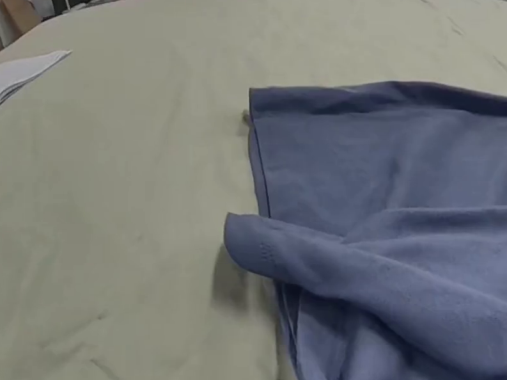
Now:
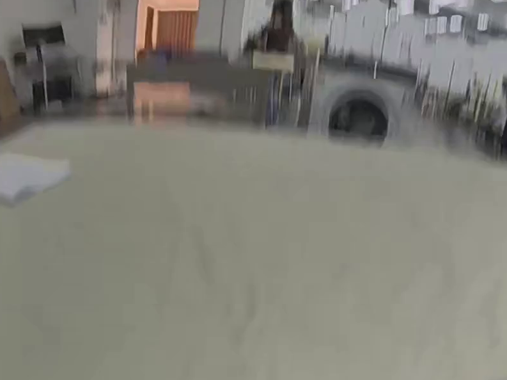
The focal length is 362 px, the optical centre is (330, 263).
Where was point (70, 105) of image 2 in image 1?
[93, 2]
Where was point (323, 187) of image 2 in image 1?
[375, 28]
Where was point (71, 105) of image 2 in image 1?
[94, 2]
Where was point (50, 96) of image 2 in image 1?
[71, 0]
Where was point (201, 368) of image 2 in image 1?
[197, 275]
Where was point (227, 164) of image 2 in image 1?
[255, 13]
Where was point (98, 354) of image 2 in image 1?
[62, 269]
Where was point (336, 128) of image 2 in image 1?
out of view
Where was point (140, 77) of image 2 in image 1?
out of view
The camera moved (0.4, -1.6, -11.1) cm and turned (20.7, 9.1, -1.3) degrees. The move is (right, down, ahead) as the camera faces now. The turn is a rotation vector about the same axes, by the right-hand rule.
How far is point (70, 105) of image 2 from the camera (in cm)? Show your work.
Match in image 1: (93, 2)
Lens distortion: too large to triangulate
Estimated depth: about 428.0 cm
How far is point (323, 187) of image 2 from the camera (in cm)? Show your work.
Match in image 1: (375, 28)
Lens distortion: too large to triangulate
Estimated depth: about 66.1 cm
